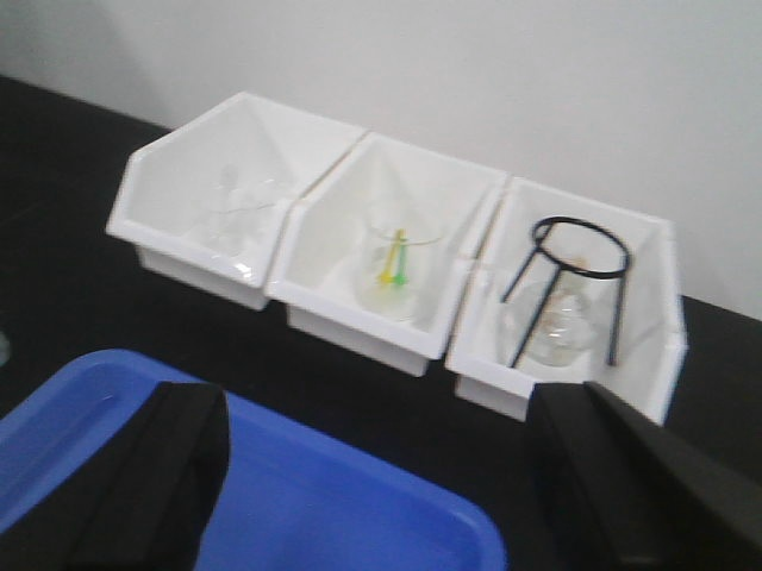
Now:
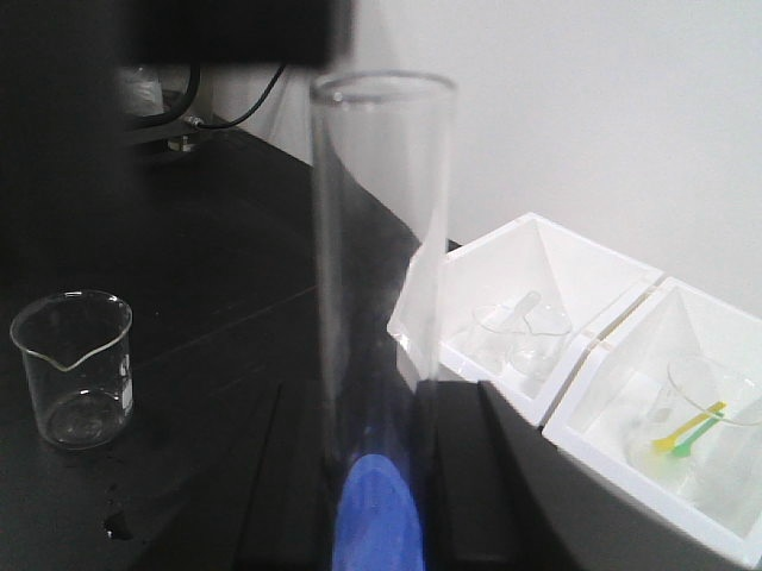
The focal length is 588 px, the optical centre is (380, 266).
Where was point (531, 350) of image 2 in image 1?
[268, 224]
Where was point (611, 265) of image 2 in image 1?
[327, 130]
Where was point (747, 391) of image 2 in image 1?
[449, 217]
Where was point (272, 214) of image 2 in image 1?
out of view
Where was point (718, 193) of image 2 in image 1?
[400, 43]
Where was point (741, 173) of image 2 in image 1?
[413, 19]
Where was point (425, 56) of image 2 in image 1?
out of view
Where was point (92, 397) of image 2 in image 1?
out of view
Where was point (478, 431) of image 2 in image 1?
on the gripper
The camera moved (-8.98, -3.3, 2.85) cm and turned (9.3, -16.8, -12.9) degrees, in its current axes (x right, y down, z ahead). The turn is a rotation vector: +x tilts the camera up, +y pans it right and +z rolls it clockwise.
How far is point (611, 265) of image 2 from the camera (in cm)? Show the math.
Same point in image 1: (327, 130)
Lens distortion: small
Corrected for the turn = (327, 130) rotated by (-9.3, 16.8, 12.9) degrees = (521, 237)
Disparity in x = 521 − 611 = -90 px
Pixels from centre = 521 − 380 = 141 px
Depth = (focal length × move right − pixels from centre × move ahead) / disparity = (588 × (-8.98) − 141 × 2.85) / (-90) = (-5280.24 − 401.85) / (-90) = -5682.09 / (-90) = 63.1 cm
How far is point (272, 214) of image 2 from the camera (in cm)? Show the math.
Same point in image 1: out of view, so can't triangulate
Estimated depth ≈ 85.7 cm
